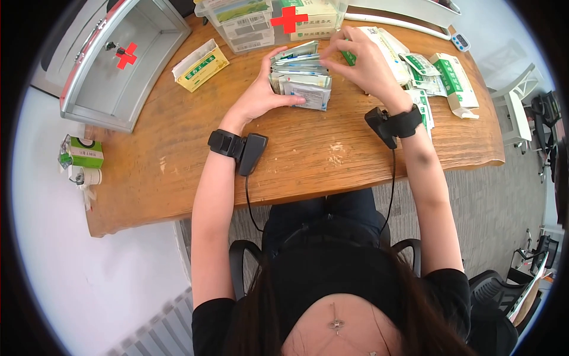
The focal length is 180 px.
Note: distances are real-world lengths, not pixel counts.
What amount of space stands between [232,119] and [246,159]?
67 mm

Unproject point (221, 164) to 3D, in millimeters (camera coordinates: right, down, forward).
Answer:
(-108, -27, 262)

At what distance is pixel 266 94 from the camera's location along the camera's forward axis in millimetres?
248

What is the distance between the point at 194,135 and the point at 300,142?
0.215 metres

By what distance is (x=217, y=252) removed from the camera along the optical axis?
25.2cm

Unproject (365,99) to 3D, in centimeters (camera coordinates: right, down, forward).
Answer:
(13.9, -15.6, 29.8)

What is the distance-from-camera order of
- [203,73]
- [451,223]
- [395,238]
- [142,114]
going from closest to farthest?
[451,223]
[203,73]
[142,114]
[395,238]

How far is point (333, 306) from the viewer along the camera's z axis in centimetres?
15.6

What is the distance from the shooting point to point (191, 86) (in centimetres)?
30.1

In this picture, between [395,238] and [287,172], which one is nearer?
[287,172]

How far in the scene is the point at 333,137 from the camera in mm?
305

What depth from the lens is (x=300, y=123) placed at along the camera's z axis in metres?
0.309

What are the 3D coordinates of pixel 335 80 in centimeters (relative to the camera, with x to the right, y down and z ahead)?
(8.3, -19.5, 30.3)

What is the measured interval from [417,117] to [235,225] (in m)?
1.086

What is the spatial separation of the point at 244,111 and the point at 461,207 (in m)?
1.521

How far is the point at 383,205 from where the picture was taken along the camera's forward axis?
100.4cm

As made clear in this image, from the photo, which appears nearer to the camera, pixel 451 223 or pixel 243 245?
pixel 451 223

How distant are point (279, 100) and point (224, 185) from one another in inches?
6.13

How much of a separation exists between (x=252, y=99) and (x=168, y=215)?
31.2 centimetres

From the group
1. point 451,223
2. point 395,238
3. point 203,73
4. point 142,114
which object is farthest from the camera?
point 395,238

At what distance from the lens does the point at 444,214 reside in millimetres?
210

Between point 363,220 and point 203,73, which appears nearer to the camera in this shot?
point 203,73

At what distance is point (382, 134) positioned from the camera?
0.763ft
